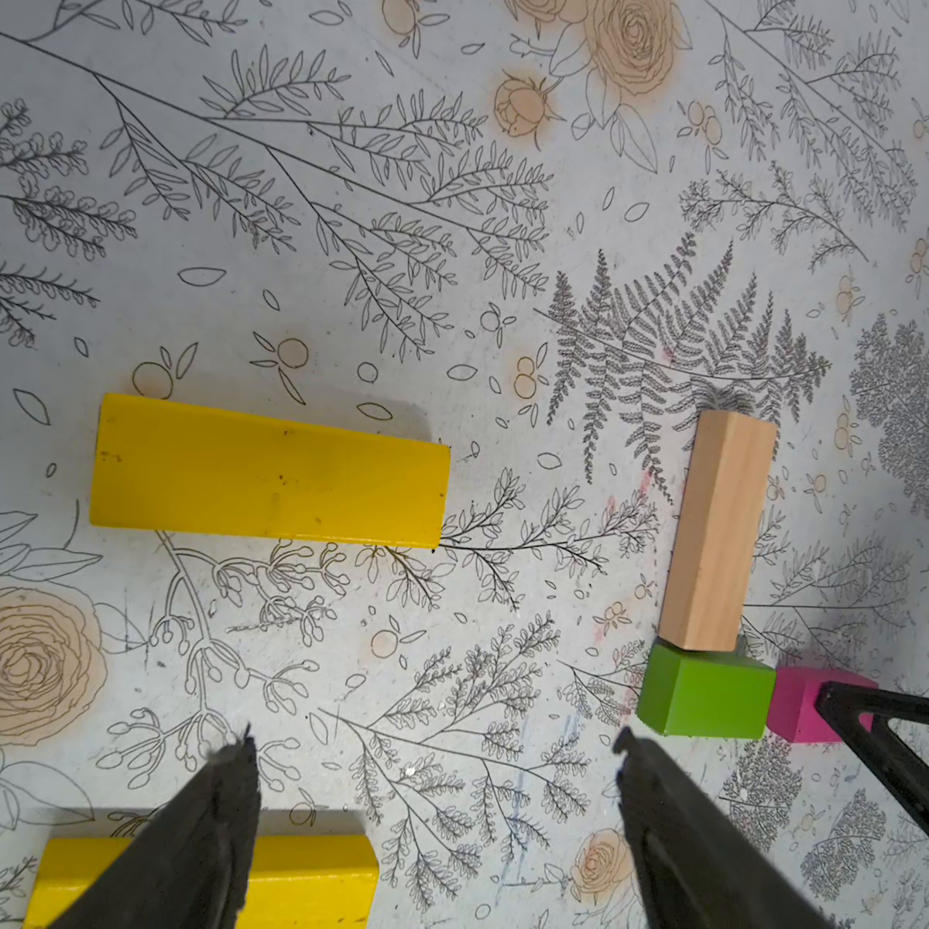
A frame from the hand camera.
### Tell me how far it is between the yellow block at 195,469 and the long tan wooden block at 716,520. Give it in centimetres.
Close to 18.4 cm.

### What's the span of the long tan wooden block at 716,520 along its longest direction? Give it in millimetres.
Maybe 87 mm.

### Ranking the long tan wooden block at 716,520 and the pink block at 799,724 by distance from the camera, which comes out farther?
The more distant is the pink block.

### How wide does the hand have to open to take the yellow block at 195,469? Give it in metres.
0.028 m, roughly.

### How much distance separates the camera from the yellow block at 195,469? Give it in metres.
Its depth is about 0.128 m.

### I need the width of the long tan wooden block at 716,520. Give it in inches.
That'd be about 1.2 in.

